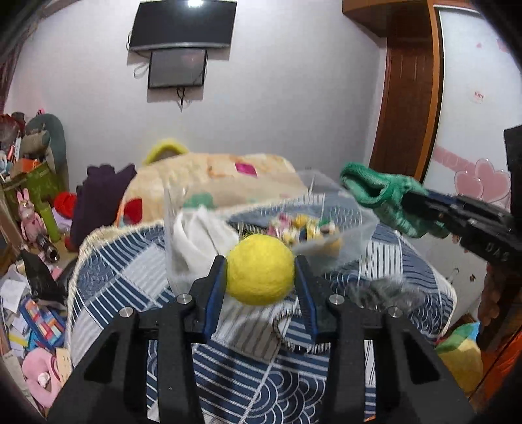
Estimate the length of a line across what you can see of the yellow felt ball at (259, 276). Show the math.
Real span ≈ 4.4 cm
Edges: (259, 305), (261, 234)
Span in pixels = sqrt((261 - 259)^2 + (305 - 234)^2) = 71 px
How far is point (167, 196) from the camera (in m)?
0.238
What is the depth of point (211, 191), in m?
0.293
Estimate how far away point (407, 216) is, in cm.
13.5
